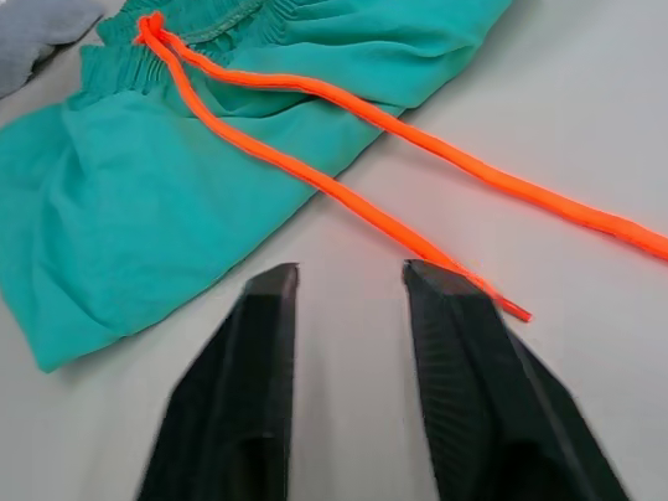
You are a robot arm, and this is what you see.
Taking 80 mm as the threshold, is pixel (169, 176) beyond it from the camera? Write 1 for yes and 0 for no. 1
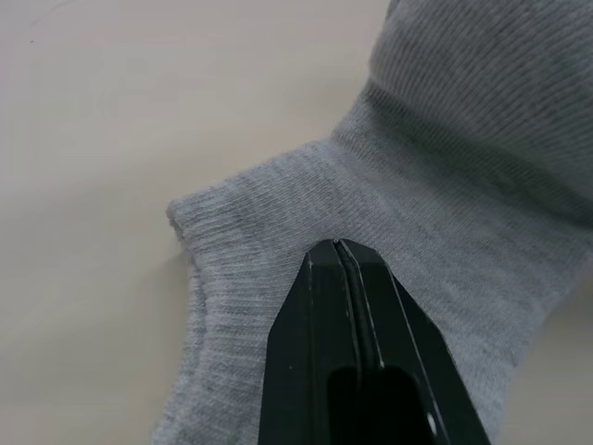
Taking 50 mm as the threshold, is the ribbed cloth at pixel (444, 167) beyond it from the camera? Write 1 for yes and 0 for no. 1
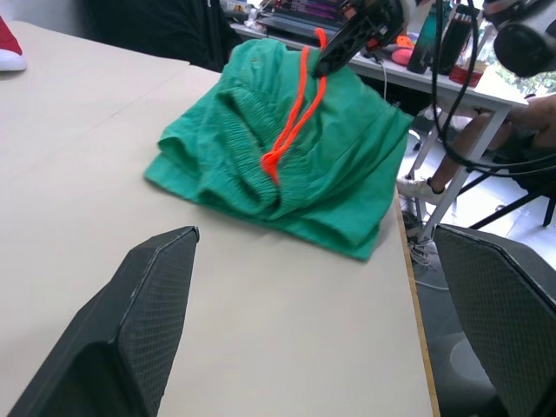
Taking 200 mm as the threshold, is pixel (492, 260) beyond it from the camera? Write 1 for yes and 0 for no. 0
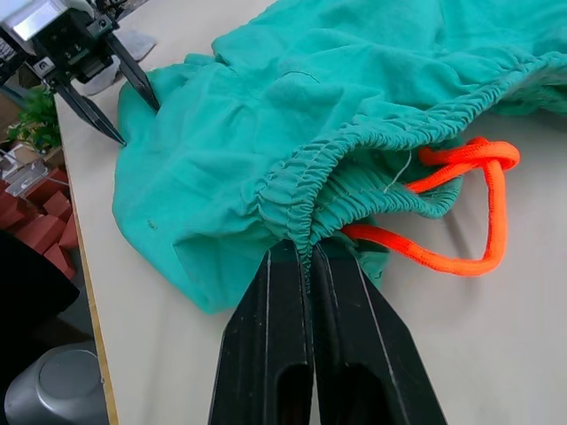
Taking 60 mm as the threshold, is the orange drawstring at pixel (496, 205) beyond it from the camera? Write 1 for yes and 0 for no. 1
